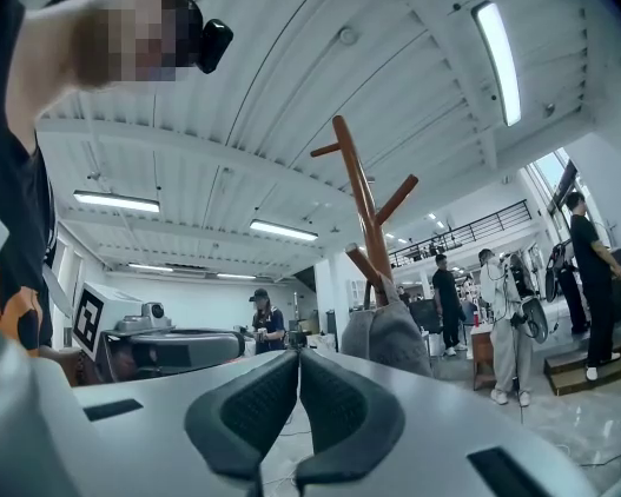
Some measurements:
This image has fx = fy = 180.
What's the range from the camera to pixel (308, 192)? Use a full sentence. From the lens, pixel (308, 192) is about 218 cm away.
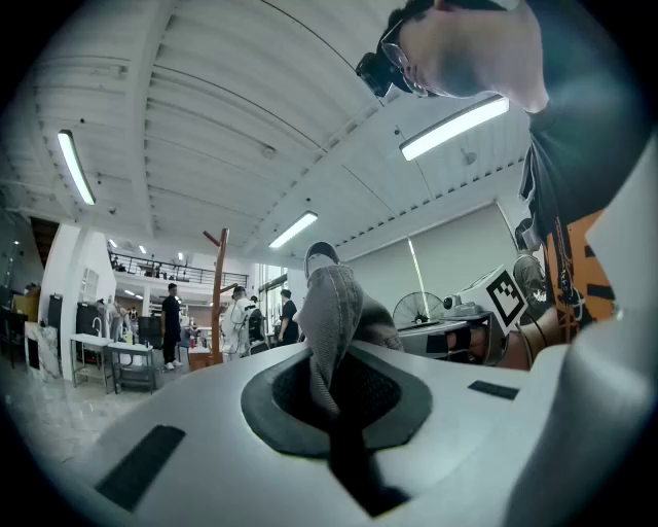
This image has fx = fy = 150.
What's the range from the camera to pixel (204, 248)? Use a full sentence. From the lens, pixel (204, 248) is about 269 cm away.
